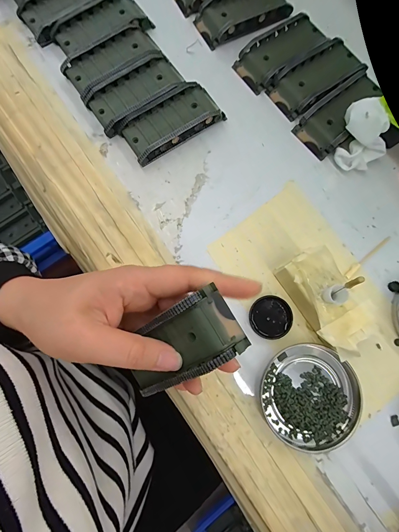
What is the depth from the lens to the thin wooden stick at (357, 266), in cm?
26.6
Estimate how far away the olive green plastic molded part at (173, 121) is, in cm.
28.1
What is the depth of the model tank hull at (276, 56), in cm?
30.3
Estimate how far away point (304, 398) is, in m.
0.232
